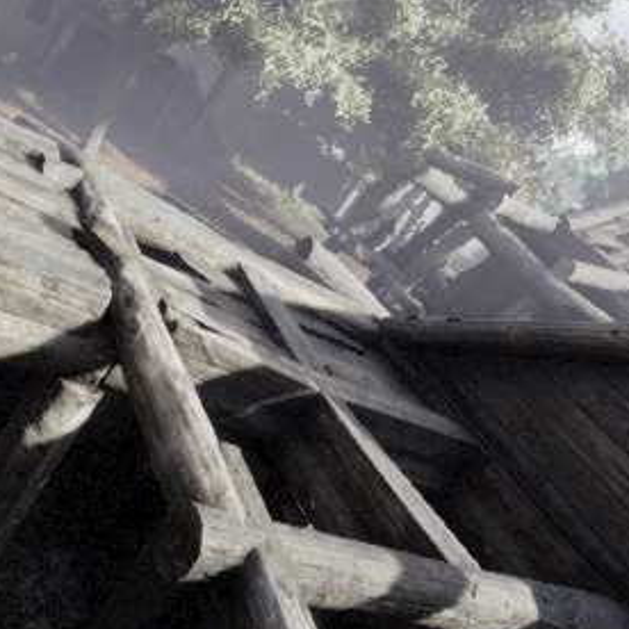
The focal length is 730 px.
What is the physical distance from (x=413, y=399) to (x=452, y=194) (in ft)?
35.7

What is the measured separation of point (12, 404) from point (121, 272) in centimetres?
377

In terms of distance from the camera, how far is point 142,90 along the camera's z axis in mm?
28288

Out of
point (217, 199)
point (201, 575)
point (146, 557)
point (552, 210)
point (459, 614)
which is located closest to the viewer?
point (201, 575)

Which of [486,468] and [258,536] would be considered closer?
[258,536]

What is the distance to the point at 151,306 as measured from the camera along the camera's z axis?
538 centimetres

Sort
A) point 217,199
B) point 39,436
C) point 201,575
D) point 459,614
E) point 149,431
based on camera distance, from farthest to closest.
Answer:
1. point 217,199
2. point 39,436
3. point 459,614
4. point 149,431
5. point 201,575

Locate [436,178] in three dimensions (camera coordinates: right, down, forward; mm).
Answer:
(2670, -3106, 17878)

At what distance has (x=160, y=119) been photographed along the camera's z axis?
2695cm

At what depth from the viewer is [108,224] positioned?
6.25 meters

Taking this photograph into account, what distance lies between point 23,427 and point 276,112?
1238 inches

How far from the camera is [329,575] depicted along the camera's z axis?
13.5ft

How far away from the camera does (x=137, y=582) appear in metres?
7.22

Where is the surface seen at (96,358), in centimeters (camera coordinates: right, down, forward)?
(-169, 34, 539)

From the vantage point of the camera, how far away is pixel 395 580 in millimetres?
4469

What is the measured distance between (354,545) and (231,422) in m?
2.22

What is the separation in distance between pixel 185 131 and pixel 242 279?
2092cm

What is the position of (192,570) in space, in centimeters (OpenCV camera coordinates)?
(-63, 130, 357)

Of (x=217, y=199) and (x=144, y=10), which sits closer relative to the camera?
(x=144, y=10)

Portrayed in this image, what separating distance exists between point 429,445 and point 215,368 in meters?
2.80

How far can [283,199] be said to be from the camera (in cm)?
3016

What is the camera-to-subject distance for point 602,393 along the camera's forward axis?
7644mm

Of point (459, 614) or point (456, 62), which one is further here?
point (456, 62)
